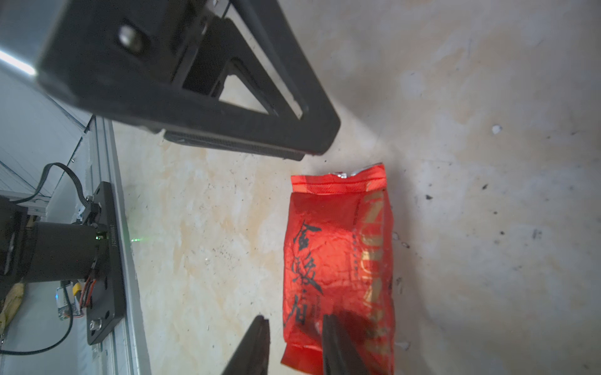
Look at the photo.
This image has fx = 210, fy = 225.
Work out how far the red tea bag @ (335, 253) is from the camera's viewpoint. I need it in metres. 0.092
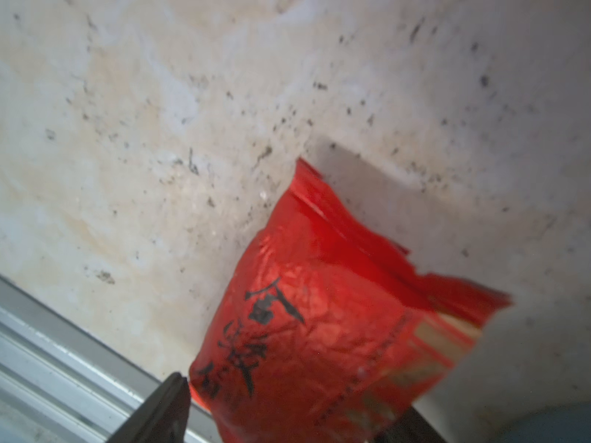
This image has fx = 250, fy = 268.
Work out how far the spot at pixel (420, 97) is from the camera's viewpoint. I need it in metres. 0.071
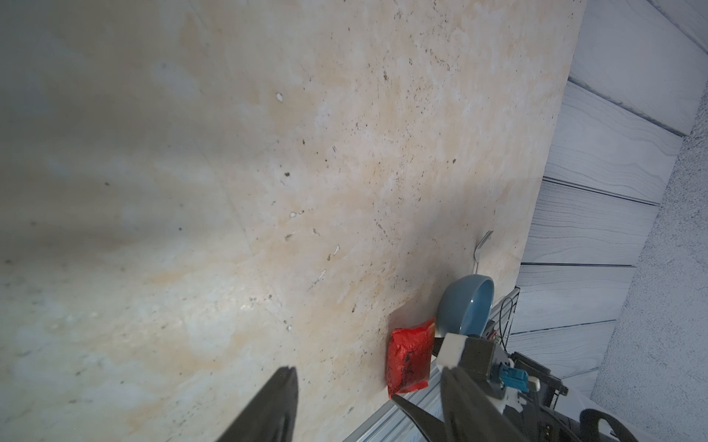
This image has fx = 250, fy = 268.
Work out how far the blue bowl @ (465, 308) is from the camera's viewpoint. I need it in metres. 0.321
